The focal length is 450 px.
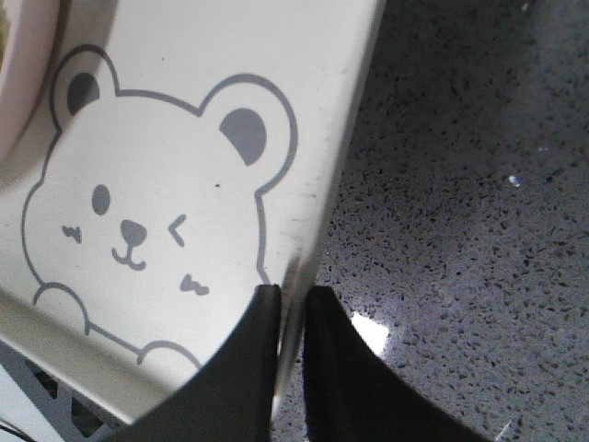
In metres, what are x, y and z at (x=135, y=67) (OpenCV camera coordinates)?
(-0.052, -0.046, 0.150)

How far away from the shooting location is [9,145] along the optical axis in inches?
6.57

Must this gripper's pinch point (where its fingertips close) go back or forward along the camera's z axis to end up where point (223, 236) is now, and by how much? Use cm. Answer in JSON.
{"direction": "forward", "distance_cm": 1.9}

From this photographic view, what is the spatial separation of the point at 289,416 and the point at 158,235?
121mm

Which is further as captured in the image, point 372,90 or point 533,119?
point 372,90

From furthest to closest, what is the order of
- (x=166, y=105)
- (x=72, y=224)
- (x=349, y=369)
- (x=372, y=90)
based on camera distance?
(x=372, y=90) > (x=72, y=224) > (x=166, y=105) > (x=349, y=369)

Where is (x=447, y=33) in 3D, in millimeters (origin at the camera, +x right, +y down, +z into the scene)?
(61, -70, 185)

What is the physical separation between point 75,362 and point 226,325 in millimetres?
59

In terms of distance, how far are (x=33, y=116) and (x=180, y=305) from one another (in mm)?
94

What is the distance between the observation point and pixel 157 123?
0.148 metres

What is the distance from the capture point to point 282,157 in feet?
0.426

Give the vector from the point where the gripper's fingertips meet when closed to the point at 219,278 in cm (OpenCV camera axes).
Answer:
(-2.4, -0.8, 2.0)

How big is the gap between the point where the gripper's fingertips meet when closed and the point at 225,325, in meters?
0.031

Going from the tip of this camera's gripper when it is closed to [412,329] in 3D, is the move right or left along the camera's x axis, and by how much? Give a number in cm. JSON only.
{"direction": "right", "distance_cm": 4.9}

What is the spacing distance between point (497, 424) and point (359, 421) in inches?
5.61

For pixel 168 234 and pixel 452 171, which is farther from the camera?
pixel 452 171

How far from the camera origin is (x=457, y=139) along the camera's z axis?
18.3 cm

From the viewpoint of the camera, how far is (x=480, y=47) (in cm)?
17.9

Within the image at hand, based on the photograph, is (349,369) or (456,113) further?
(456,113)

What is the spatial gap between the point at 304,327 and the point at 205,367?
0.031 meters

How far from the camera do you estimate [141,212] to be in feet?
0.501

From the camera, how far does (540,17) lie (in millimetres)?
170

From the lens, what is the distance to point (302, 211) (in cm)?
12.9

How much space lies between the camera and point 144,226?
0.500 ft

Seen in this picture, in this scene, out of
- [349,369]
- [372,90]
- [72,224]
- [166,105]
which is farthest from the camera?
[372,90]

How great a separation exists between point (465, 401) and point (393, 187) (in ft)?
0.295

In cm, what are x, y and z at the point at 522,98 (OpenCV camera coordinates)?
(8.5, -4.1, 17.3)
